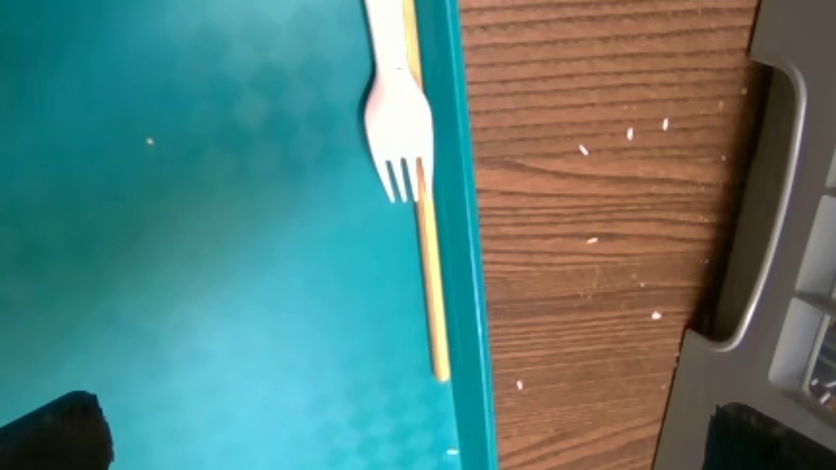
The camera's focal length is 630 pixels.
depth reading for the teal tray located at <93, 219> (metres) = 0.229
lateral move to align with the teal tray located at <93, 219> (metres; count left as positive) = 0.114
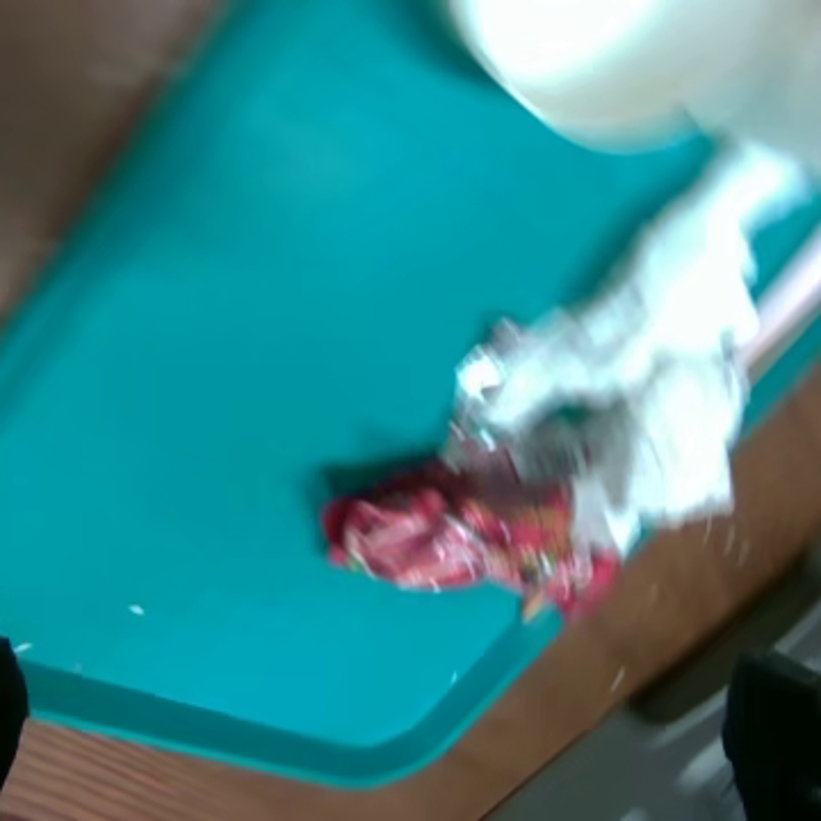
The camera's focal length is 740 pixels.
depth reading for the teal tray located at <340, 213> (metres) = 0.254
lateral move to align with the teal tray located at <340, 213> (metres; use signs: + is left) = 0.012
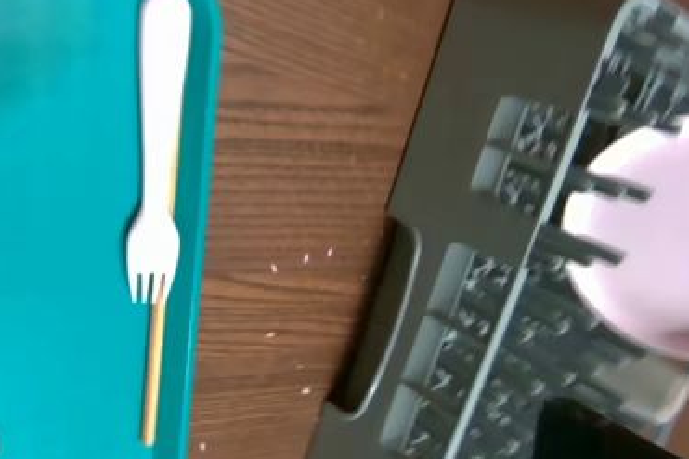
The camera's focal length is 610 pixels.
depth reading for the white fork located at <166, 15> (metres) = 0.264
lateral move to align with the white fork located at <166, 15> (metres; count left as positive) = 0.043
